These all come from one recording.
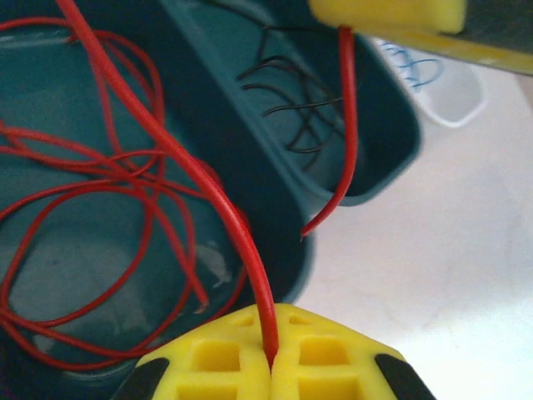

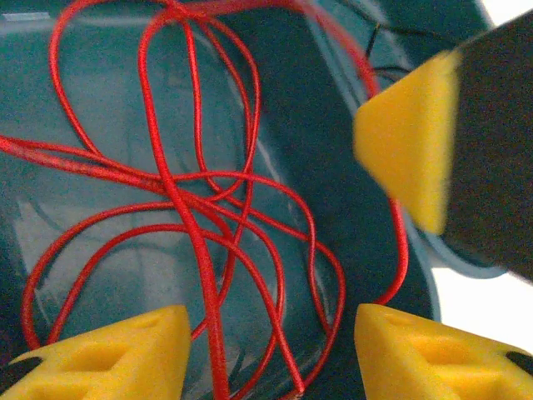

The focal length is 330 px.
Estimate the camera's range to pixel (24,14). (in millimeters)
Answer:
152mm
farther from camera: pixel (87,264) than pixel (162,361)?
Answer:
yes
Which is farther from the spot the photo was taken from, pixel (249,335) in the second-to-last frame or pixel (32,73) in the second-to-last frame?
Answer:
pixel (32,73) in the second-to-last frame
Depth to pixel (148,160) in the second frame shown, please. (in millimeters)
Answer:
166mm
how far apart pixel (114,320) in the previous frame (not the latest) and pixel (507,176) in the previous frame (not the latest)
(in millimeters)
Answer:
529mm
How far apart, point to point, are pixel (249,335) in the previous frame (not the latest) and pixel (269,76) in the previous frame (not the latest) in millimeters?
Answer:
278mm
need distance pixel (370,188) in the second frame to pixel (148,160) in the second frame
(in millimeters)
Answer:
111mm
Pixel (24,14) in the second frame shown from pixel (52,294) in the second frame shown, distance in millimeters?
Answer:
130mm
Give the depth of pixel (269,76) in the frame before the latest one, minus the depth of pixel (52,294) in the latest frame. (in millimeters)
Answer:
175mm
